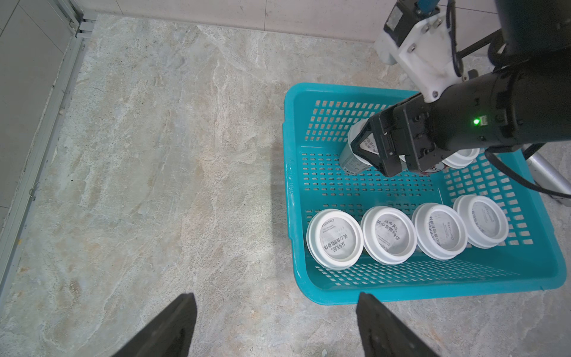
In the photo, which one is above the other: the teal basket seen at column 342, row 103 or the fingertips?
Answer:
The teal basket seen at column 342, row 103.
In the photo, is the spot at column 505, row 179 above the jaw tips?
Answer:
Yes.
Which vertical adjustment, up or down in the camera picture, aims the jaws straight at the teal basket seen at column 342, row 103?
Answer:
Up.
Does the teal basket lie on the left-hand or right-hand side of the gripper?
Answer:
Right.
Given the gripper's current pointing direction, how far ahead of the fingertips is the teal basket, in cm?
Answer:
25.1 cm.
